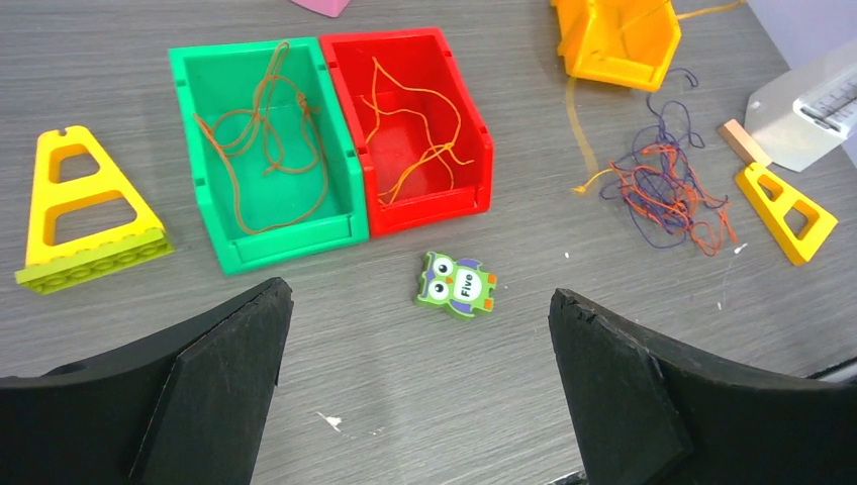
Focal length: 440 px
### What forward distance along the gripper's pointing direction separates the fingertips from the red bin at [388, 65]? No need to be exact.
Estimated 33 centimeters.

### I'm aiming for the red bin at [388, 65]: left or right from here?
Left, I think.

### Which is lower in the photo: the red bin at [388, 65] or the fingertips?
In the photo, the fingertips appear lower than the red bin at [388, 65].

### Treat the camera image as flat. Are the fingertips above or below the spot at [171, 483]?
In the camera image, the fingertips are above the spot at [171, 483].

